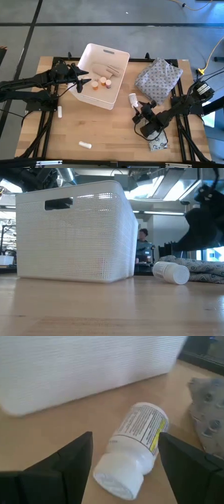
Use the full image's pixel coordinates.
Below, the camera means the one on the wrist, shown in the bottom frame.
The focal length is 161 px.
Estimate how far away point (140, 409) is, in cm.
17.0
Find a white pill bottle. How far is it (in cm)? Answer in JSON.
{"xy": [134, 444], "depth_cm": 13.8}
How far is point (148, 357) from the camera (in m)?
0.269
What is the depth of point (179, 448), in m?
0.080
